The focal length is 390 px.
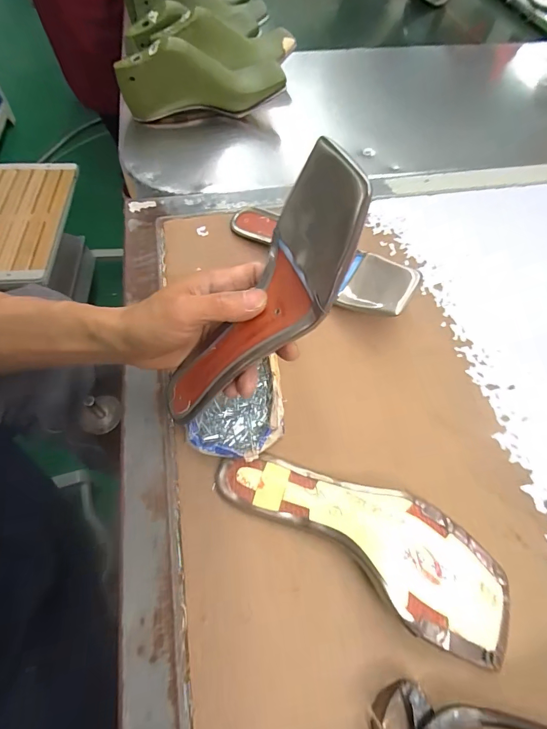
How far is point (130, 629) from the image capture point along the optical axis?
0.28m

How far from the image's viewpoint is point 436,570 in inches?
11.04

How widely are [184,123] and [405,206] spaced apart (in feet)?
1.21

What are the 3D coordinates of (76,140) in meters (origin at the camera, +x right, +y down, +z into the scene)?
(-0.874, -1.016, 1.684)

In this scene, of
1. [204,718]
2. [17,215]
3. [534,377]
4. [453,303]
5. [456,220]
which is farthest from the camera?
[17,215]

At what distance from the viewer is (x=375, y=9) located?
104.5 cm

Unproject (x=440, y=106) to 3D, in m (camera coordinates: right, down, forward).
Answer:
(0.415, -0.645, 0.883)

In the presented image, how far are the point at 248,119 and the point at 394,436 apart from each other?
521mm

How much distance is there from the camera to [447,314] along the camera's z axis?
41.1 cm

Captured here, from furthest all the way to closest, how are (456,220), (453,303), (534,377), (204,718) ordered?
(456,220) → (453,303) → (534,377) → (204,718)

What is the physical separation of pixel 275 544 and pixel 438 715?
0.14 m

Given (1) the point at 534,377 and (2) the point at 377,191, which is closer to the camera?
(1) the point at 534,377

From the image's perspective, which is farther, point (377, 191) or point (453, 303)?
point (377, 191)

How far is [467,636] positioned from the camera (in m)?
0.27

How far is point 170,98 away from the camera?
53.8cm

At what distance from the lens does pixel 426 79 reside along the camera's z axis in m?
0.82

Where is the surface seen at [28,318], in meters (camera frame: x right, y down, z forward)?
(-0.189, -0.039, 0.308)

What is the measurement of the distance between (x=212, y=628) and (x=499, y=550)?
222mm

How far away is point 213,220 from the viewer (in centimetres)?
46.7

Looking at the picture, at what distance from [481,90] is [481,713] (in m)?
1.13

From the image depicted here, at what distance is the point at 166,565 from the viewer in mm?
299

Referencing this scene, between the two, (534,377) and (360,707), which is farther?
(534,377)

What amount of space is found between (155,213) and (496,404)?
436mm
